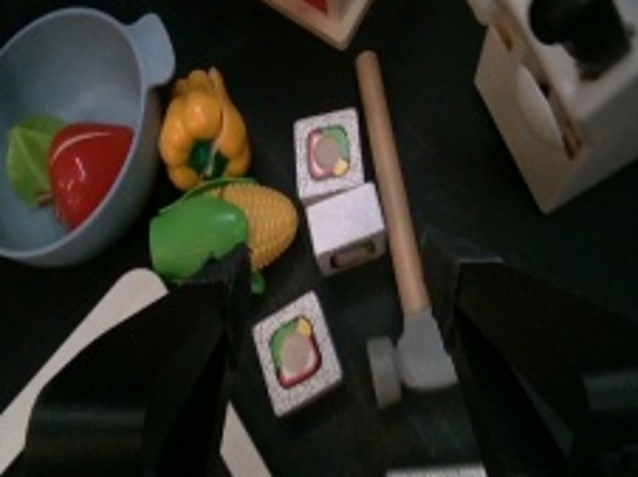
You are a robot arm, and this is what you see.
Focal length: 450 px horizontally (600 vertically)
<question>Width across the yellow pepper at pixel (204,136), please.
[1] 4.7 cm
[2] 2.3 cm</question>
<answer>[1] 4.7 cm</answer>
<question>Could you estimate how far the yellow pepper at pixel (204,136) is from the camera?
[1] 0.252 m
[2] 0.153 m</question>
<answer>[1] 0.252 m</answer>
